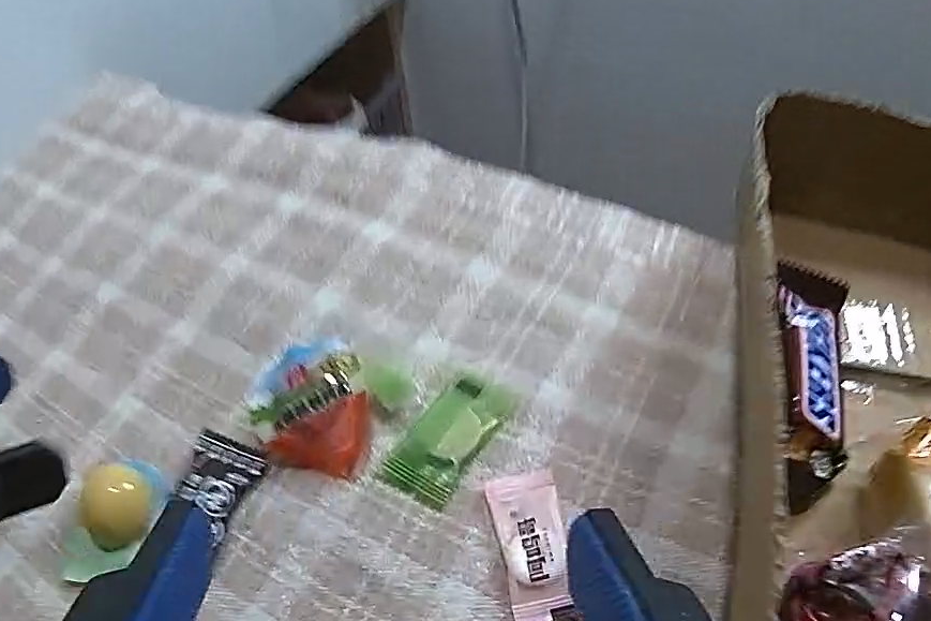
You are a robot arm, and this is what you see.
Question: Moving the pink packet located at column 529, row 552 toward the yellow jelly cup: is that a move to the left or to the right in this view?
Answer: left

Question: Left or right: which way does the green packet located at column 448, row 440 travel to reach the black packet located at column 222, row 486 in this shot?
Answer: left

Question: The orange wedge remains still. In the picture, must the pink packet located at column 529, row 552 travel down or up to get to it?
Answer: up

